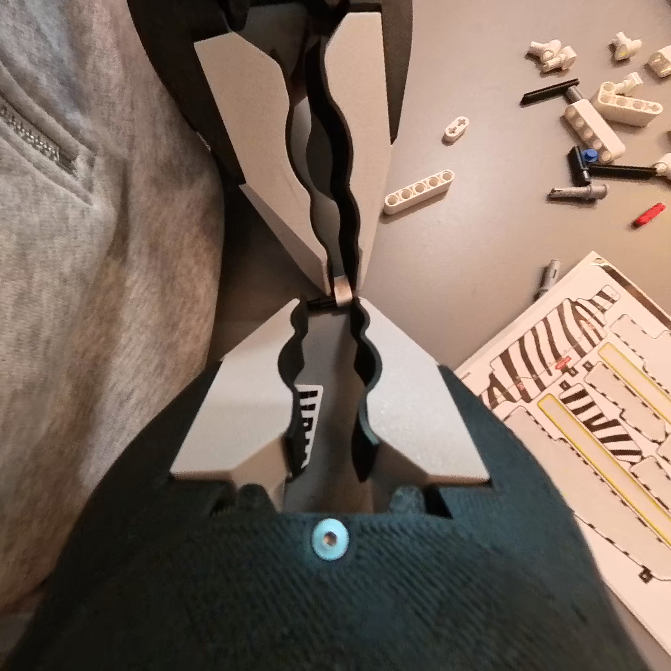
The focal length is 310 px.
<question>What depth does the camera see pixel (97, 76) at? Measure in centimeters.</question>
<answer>It's roughly 11.4 centimeters from the lens.</answer>
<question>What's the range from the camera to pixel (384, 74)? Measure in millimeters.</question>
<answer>Around 112 millimeters.</answer>
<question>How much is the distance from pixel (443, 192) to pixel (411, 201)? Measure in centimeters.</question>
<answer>I'd say 2.1 centimeters.</answer>
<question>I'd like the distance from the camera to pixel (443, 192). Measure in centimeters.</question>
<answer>It's 16.6 centimeters away.</answer>
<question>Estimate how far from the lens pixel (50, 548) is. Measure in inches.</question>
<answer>It's roughly 4.6 inches from the lens.</answer>
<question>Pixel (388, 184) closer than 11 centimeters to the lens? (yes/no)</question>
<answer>No</answer>
